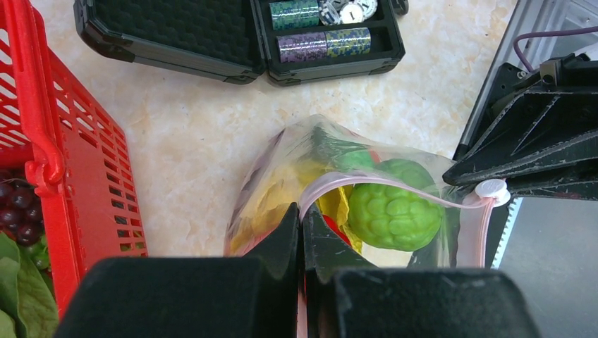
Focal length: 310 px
<question>Can you tell if pixel column 369, row 134 is more than 0.26m away from the camera? Reply YES or NO.</question>
<answer>YES</answer>
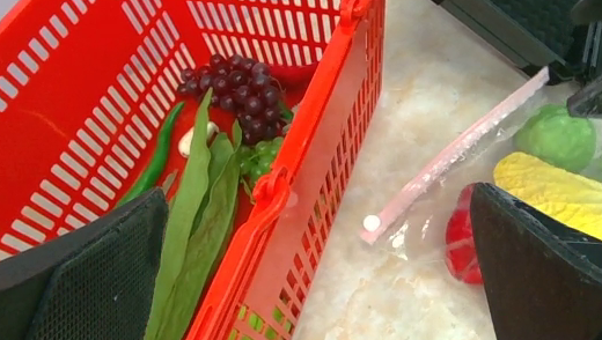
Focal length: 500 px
<question>Can you tell if pixel column 536, row 142 is more than 0.58m away from the camera? Reply YES or NO.</question>
<answer>NO</answer>
